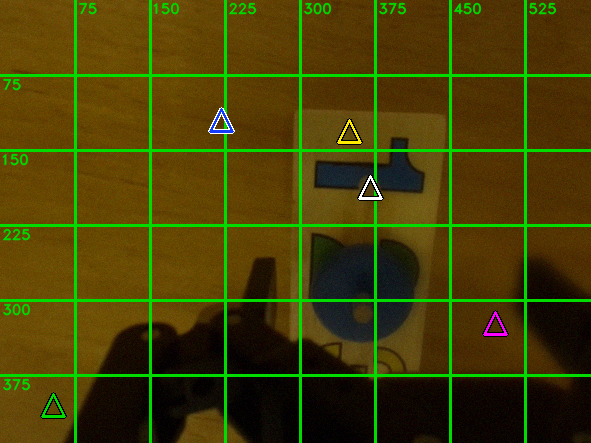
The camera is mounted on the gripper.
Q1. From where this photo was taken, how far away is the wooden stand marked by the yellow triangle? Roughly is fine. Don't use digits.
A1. One hundred sixty-four millimetres

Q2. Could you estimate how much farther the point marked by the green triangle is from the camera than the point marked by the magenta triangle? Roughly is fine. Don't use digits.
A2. Thirty-one millimetres

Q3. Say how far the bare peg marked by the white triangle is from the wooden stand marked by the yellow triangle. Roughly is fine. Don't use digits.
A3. Twenty-two millimetres

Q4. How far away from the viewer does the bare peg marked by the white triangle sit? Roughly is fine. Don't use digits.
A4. One hundred sixty-eight millimetres

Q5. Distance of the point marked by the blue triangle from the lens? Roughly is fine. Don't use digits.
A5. One hundred seventy millimetres

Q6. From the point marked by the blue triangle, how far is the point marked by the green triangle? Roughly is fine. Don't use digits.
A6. One hundred fifty-four millimetres

